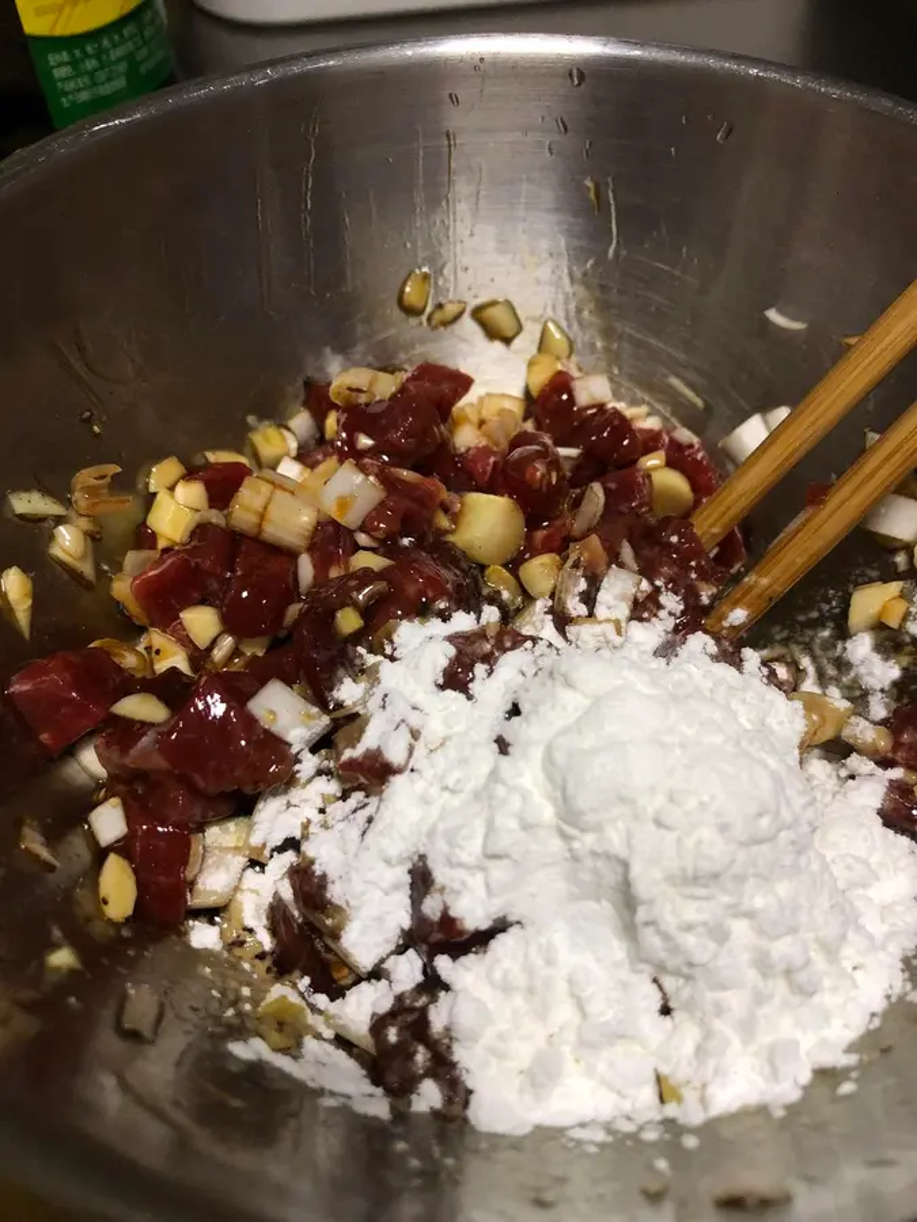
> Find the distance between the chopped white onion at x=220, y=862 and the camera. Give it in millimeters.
246 mm
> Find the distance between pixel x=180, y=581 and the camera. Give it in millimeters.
266 mm
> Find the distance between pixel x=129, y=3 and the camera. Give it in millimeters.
283 mm
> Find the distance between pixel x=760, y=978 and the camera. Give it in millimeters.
220 mm
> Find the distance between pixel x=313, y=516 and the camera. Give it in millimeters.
273 mm
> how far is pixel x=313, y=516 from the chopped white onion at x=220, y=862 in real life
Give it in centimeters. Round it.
7 cm
